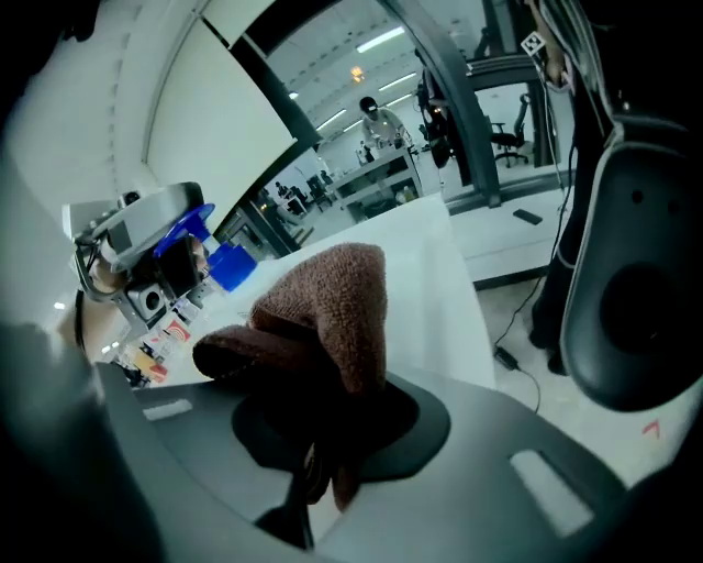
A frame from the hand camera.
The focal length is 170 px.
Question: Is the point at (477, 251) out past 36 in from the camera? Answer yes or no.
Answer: No.

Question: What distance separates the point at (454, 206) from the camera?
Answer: It's 34.1 in away.

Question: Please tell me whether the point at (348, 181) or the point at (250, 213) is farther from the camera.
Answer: The point at (348, 181) is deeper.

